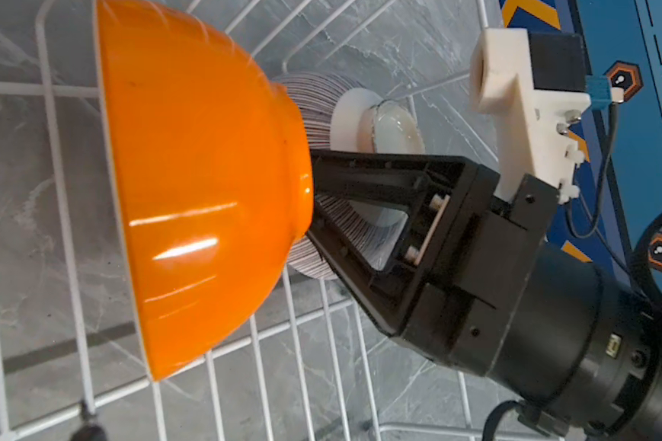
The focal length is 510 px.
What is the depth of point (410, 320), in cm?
17.4
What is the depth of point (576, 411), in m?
0.19
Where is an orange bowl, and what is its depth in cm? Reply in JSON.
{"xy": [206, 128], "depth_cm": 13.8}
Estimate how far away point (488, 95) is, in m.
0.23
